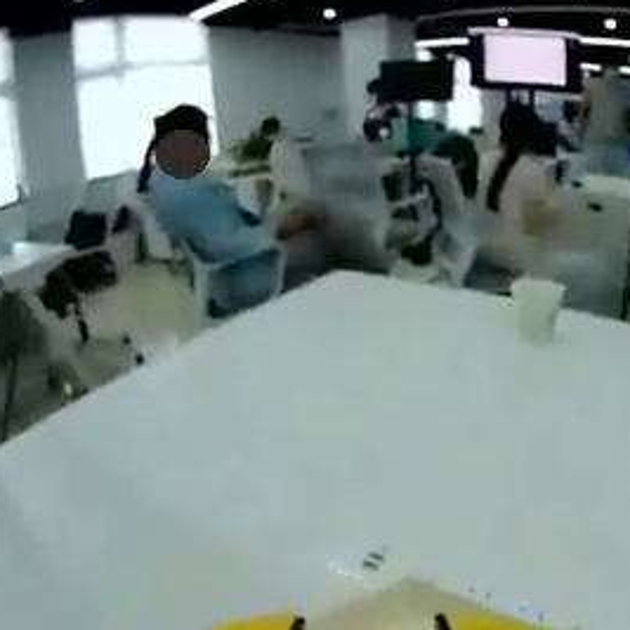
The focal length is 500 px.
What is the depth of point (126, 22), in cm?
361.9
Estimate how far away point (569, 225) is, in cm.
221.1
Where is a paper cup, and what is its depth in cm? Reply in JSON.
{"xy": [539, 296], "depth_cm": 66.0}
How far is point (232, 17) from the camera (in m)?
4.471
